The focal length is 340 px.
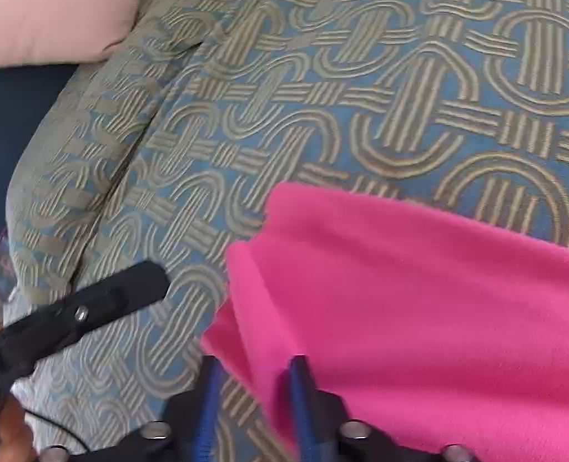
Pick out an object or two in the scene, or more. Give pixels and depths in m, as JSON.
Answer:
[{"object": "pants", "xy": [475, 330], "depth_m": 0.095}]

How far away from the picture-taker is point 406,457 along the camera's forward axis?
0.216 feet

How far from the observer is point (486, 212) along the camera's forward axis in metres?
0.12

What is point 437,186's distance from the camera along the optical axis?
0.13 m

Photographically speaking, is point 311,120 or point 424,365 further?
point 311,120

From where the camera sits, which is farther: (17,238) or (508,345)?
(17,238)

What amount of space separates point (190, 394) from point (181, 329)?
107 millimetres

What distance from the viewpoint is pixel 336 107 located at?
0.18 meters

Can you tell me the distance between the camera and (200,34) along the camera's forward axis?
1.064 ft

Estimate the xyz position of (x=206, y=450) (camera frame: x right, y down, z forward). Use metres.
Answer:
(-0.019, 0.055, 0.071)

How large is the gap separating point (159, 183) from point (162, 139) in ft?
0.16

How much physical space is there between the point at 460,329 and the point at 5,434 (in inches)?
8.41

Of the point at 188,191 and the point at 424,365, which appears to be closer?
the point at 424,365

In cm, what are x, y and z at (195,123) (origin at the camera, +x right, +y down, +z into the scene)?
(-7.4, -9.3, 27.5)

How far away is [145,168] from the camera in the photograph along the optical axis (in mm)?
291

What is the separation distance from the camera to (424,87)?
0.502ft

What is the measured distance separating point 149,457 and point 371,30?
0.811 feet

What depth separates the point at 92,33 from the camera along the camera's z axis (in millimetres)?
402
